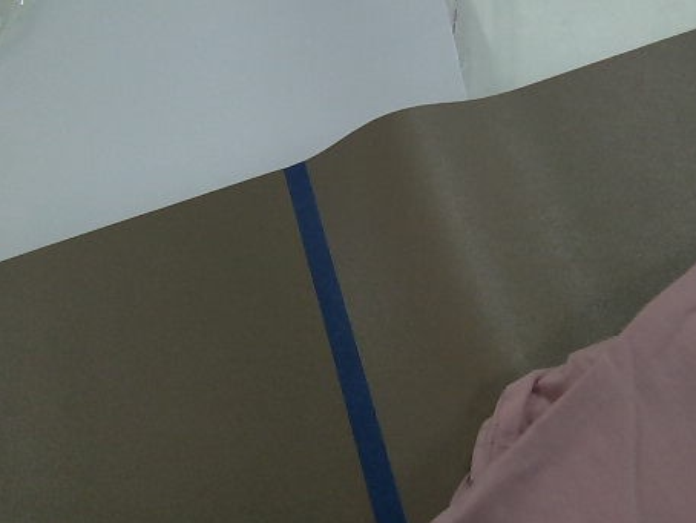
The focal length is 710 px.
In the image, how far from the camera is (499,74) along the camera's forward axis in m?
0.46

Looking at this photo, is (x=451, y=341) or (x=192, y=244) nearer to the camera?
(x=451, y=341)

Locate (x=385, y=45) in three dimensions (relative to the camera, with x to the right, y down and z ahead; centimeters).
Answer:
(2.4, -14.0, 46.3)

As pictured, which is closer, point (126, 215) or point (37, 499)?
point (37, 499)

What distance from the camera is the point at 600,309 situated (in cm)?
25.5

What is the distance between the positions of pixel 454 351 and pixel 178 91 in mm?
315

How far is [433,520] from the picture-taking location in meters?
0.23

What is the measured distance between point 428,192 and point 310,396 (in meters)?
0.10

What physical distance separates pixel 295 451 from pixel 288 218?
99 millimetres

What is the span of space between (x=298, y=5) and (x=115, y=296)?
0.28m

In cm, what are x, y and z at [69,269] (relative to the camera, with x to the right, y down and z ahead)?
(-12.0, 0.3, 31.7)

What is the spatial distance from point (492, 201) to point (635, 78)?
86 mm

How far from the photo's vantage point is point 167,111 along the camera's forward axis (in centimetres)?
48.4

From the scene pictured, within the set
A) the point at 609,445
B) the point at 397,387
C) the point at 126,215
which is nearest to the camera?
the point at 609,445

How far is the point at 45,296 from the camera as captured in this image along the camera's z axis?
0.31 m

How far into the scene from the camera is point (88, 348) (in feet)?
0.97

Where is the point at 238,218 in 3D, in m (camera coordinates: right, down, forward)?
(-0.047, -0.018, 0.310)

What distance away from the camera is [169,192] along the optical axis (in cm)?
45.1

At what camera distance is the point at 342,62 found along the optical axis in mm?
468

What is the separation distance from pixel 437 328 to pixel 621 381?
0.222 ft

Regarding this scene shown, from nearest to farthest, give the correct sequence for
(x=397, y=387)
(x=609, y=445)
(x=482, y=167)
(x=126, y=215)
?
(x=609, y=445), (x=397, y=387), (x=482, y=167), (x=126, y=215)

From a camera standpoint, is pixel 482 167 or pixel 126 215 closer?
pixel 482 167

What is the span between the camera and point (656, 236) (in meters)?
0.26
